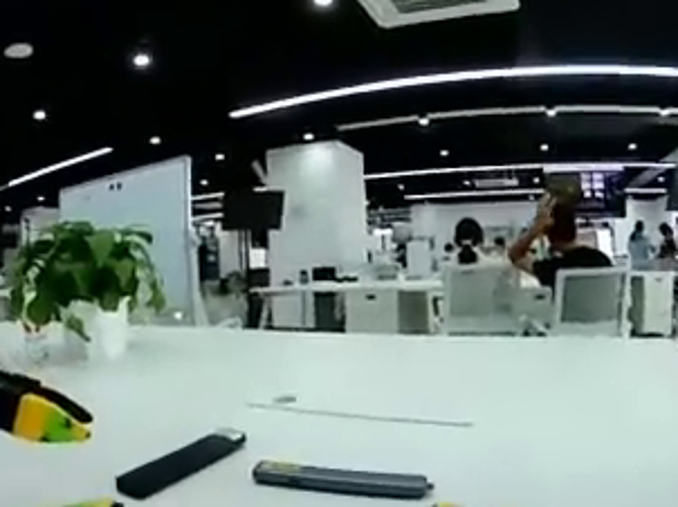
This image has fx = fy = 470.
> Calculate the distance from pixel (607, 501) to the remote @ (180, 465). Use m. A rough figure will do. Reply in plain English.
The distance from pixel (607, 501) to the remote @ (180, 465) is 0.4 m.
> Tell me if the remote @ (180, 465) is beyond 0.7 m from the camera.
no
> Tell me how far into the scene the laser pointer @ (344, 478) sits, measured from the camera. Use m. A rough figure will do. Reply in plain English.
The distance from the camera to the laser pointer @ (344, 478) is 0.3 m.
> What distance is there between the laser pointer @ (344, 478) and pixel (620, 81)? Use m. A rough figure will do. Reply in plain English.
The distance separating the laser pointer @ (344, 478) and pixel (620, 81) is roughly 5.3 m.
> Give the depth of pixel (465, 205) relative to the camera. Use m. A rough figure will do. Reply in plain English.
The distance between the lens and pixel (465, 205) is 5.8 m.
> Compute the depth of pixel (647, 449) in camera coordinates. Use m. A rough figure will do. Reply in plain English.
In this image, the depth of pixel (647, 449) is roughly 0.4 m.
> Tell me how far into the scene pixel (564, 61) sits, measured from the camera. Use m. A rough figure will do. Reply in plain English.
In camera coordinates, pixel (564, 61) has a depth of 3.6 m.
